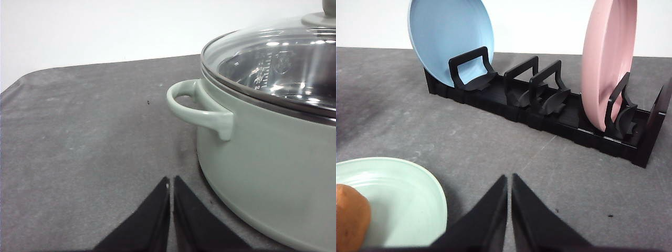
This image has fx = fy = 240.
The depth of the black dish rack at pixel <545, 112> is 37 centimetres.
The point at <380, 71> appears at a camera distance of 59 centimetres.
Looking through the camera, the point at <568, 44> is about 68 centimetres away.
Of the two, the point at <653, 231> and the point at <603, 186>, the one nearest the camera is the point at <653, 231>.
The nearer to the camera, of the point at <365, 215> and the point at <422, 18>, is the point at <365, 215>.
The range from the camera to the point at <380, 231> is 23 centimetres.
